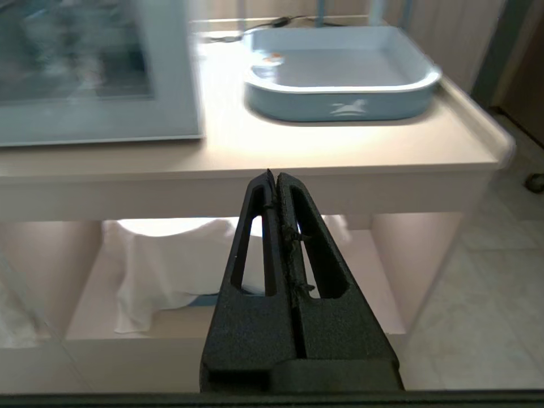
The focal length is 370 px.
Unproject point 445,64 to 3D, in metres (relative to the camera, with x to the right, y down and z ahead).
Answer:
(0.529, -0.428, 1.172)

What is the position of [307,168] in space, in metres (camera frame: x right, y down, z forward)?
(0.050, -0.050, 0.533)

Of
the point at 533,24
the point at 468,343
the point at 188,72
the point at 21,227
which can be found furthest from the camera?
the point at 533,24

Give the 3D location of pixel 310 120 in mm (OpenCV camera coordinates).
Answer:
(64, -141, 629)

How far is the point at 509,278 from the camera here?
150.9 cm

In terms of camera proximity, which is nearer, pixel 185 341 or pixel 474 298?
pixel 185 341

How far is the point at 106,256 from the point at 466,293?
129.9 centimetres

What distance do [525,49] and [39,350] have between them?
2.738m

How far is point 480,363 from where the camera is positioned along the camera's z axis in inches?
49.96

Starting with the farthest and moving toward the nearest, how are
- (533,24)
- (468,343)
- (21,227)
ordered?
(533,24) > (468,343) > (21,227)

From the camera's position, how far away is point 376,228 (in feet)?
3.485

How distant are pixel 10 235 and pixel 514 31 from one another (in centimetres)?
260.0

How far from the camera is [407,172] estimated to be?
55.4 cm

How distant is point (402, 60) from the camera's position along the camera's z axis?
0.783 metres

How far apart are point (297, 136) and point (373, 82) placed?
0.261m

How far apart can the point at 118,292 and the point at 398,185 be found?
2.425 ft

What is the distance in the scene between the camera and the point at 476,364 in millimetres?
1265

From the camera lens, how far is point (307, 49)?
87.1cm

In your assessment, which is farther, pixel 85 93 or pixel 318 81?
pixel 318 81

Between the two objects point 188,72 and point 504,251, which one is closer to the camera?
point 188,72

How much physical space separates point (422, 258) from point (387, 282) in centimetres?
20.8

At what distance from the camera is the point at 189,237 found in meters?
0.782

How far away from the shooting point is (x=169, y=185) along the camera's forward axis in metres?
0.536
